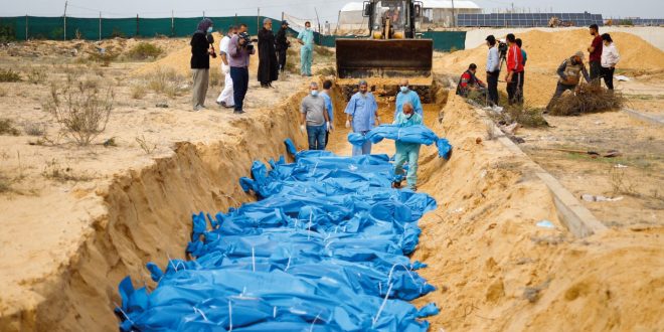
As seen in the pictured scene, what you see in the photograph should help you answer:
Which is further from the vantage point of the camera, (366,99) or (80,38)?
(80,38)

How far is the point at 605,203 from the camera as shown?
7.98m

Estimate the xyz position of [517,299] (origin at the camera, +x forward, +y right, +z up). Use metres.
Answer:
(6.53, 1.50, -1.07)

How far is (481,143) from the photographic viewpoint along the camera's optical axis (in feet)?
40.9

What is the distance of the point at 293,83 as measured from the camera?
79.5ft

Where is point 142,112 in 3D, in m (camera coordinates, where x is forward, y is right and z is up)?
(14.59, -3.41, 0.97)

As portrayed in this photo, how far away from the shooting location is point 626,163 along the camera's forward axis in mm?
10703

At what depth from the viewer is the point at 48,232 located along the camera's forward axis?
22.2 ft

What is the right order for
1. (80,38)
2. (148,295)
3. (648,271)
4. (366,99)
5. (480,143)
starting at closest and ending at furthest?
1. (648,271)
2. (148,295)
3. (480,143)
4. (366,99)
5. (80,38)

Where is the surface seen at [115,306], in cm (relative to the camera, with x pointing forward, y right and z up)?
(676, -181, -117)

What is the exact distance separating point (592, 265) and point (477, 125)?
8.90 metres

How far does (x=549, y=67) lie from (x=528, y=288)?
32.0 meters

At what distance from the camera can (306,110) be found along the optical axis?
51.1 ft

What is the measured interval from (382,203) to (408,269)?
2504mm

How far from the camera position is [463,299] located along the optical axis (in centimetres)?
737

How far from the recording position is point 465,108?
17406 mm

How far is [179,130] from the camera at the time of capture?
12.8 meters

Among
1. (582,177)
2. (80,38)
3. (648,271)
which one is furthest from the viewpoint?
(80,38)

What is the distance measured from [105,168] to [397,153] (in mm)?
5486

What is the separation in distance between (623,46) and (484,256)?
3407 centimetres

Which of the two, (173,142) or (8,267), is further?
(173,142)

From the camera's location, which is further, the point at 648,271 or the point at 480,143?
the point at 480,143

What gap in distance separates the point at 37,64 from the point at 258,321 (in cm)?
2572
